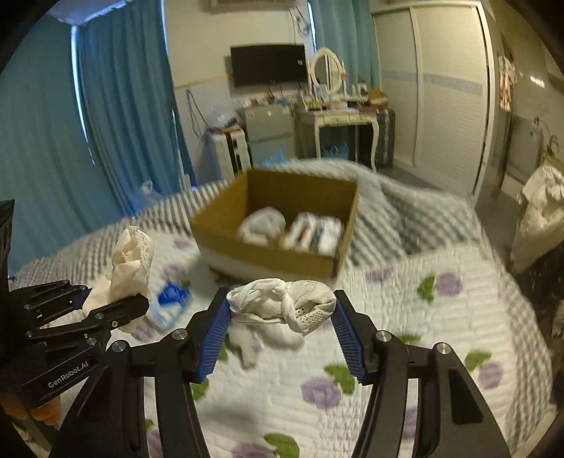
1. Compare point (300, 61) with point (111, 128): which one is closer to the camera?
point (111, 128)
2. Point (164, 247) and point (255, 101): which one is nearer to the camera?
point (164, 247)
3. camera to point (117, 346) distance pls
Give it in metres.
~0.05 m
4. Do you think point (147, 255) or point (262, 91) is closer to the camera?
point (147, 255)
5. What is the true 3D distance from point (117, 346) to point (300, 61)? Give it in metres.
~2.35 m
